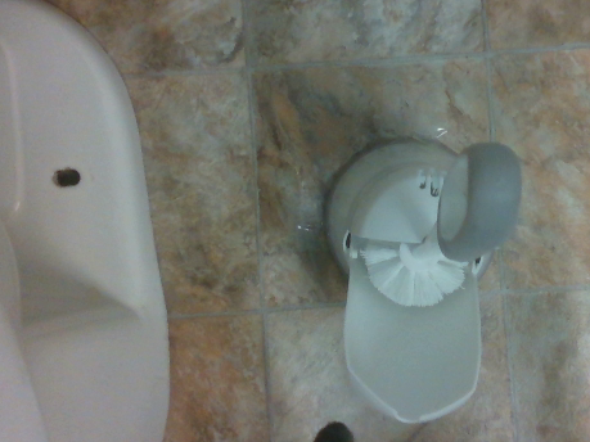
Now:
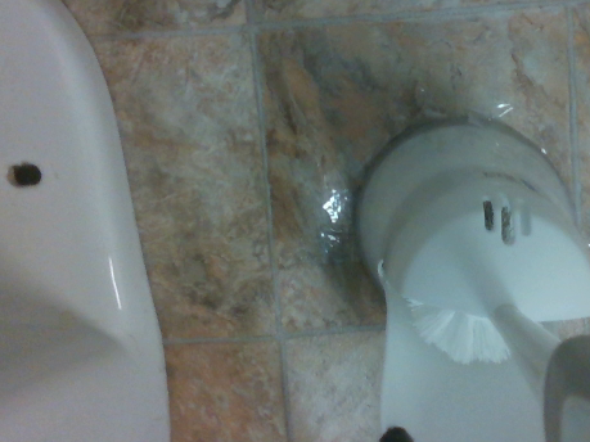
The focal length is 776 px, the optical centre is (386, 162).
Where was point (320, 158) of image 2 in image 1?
[299, 168]
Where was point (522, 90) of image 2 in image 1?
[454, 118]
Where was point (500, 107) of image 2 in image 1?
[438, 130]
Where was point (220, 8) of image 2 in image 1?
[225, 54]
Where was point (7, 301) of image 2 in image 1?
[47, 277]
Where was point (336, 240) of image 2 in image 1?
[309, 233]
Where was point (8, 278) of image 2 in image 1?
[49, 259]
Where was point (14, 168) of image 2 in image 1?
[59, 173]
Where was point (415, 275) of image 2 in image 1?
[371, 216]
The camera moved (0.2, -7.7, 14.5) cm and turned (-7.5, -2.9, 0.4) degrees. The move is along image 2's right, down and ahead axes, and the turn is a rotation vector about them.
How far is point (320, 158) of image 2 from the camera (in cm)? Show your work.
In image 1: (299, 168)
Lens distortion: small
Corrected for the turn = (299, 168) rotated by (7.5, 2.9, -0.4) degrees = (338, 67)
Disparity in y = 67 - 158 = -91 px
Pixels from centre = 67 - 162 = -95 px
Depth = (focal length * move down - pixels from centre * move ahead) / disparity = (776 * (-7.7) - (-95) * 14.5) / (-91) = (-5975.2 - (-1377.5)) / (-91) = -4597.7 / (-91) = 50.5 cm
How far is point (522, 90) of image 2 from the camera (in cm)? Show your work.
In image 1: (454, 118)
Lens distortion: small
Corrected for the turn = (454, 118) rotated by (7.5, 2.9, -0.4) degrees = (495, 14)
Disparity in y = 14 - 90 = -76 px
Pixels from centre = 14 - 162 = -148 px
Depth = (focal length * move down - pixels from centre * move ahead) / disparity = (776 * (-7.7) - (-148) * 14.5) / (-76) = (-5975.2 - (-2146)) / (-76) = -3829.2 / (-76) = 50.4 cm
